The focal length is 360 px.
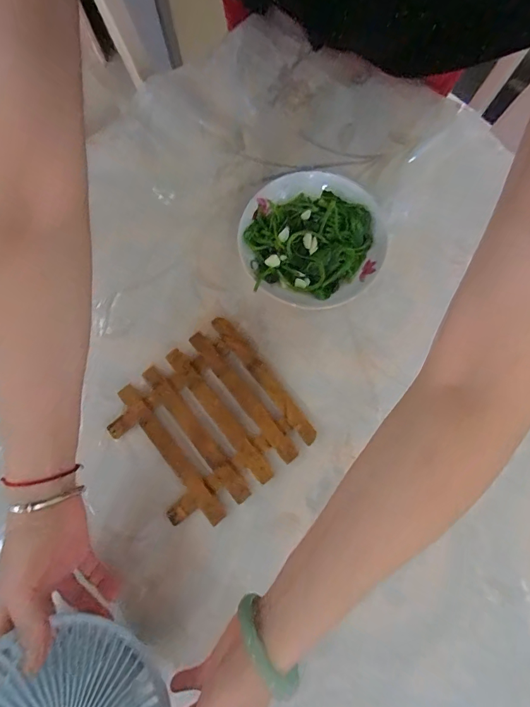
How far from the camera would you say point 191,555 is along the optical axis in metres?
0.383

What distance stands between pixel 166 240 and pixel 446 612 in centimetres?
52.6

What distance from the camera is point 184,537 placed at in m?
0.386

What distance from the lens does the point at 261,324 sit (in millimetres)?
422

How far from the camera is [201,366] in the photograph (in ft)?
1.344

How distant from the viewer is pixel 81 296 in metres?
0.294

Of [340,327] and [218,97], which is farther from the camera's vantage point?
[218,97]

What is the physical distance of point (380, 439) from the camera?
27.1 cm

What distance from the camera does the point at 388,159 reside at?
0.467 metres

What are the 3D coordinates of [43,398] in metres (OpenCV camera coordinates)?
(-0.175, 0.035, 0.286)

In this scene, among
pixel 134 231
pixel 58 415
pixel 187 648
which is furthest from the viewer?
pixel 134 231

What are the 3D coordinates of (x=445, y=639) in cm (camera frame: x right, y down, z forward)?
(18.2, 28.9, 36.7)

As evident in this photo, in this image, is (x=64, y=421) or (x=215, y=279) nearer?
(x=64, y=421)

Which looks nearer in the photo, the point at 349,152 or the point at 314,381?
the point at 314,381

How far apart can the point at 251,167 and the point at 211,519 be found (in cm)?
42.6

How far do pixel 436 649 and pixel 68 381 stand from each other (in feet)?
1.437

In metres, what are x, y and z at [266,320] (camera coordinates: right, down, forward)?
(0.002, -0.039, 0.423)

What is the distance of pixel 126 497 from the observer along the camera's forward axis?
0.394m

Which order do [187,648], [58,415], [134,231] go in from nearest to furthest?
[58,415] < [187,648] < [134,231]

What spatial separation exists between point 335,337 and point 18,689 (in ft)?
1.329

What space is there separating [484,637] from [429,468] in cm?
28.0

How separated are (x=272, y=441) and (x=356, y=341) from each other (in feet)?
0.506

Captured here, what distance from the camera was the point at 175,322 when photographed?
1.402 feet
